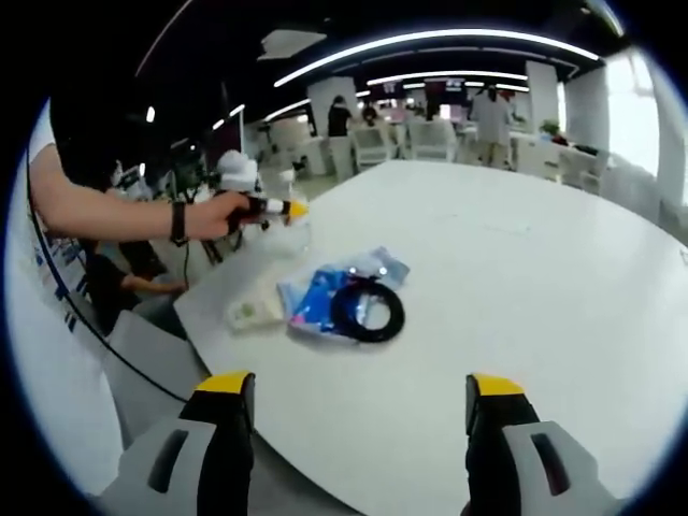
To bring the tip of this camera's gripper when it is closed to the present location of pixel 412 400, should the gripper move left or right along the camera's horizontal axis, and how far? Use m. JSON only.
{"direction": "right", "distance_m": 0.057}

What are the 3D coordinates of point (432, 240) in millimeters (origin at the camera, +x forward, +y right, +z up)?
(467, 169, 66)

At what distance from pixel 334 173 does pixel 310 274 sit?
11.364ft

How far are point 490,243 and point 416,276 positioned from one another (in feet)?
0.636

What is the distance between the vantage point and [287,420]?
0.762ft

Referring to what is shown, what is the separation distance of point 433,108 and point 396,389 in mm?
2900

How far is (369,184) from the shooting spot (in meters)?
0.841

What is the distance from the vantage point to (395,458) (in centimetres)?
17.9

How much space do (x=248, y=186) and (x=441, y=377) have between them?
0.417 metres

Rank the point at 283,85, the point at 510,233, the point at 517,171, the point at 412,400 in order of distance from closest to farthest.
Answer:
the point at 412,400 < the point at 510,233 < the point at 517,171 < the point at 283,85

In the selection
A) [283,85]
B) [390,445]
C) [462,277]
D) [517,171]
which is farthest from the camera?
[283,85]

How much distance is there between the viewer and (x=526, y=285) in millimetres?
314

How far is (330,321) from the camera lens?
1.023 ft

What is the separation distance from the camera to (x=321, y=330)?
301mm

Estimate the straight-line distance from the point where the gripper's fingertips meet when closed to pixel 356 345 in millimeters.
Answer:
187

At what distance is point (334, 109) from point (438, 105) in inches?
56.14

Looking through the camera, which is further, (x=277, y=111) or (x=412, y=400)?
(x=277, y=111)

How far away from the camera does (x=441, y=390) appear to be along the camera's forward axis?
230 millimetres

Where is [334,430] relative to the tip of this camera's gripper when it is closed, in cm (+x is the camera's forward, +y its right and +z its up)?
(8.9, -3.3, -12.7)

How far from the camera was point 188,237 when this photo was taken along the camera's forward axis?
0.290m

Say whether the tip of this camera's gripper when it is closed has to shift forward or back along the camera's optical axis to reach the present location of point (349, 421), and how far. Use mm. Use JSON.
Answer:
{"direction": "forward", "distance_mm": 96}

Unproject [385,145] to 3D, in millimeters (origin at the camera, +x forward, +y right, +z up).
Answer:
(2428, 380, 1504)

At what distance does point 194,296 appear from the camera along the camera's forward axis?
48.3 cm

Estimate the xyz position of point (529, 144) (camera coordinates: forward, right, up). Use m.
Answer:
(1.845, 2.142, 1.547)

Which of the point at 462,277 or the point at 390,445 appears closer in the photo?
the point at 390,445

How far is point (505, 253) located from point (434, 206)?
26.0 centimetres

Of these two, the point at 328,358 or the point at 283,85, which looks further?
the point at 283,85
